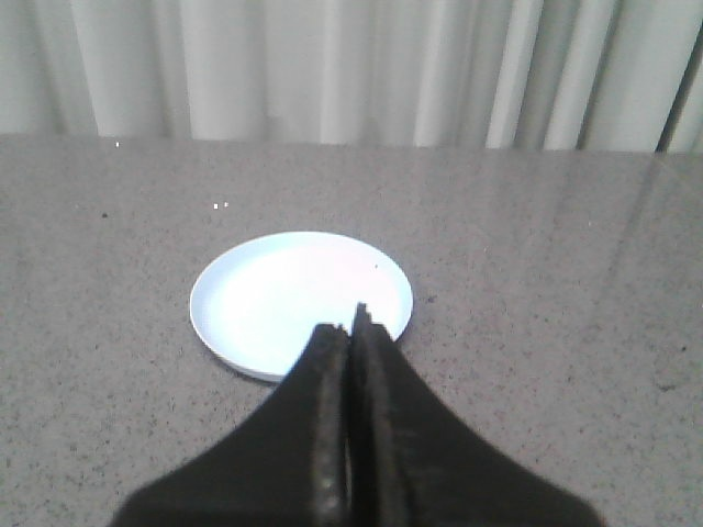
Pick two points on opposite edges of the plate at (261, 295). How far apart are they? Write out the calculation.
Real span ≈ 18.4 cm
Edges: (197, 333), (396, 264)
Apparent span = √((396 - 197)² + (333 - 264)²) = 211 px
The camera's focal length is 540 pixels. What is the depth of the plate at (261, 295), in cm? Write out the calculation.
Depth = focal length · real span / apparent span = 540 · 18.4 / 211 = 47.1 cm
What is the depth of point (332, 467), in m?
0.067
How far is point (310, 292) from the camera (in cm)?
48.7
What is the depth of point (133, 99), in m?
0.739
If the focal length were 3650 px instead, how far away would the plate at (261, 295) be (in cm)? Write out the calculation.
Depth = focal length · real span / apparent span = 3650 · 18.4 / 211 = 318.3 cm
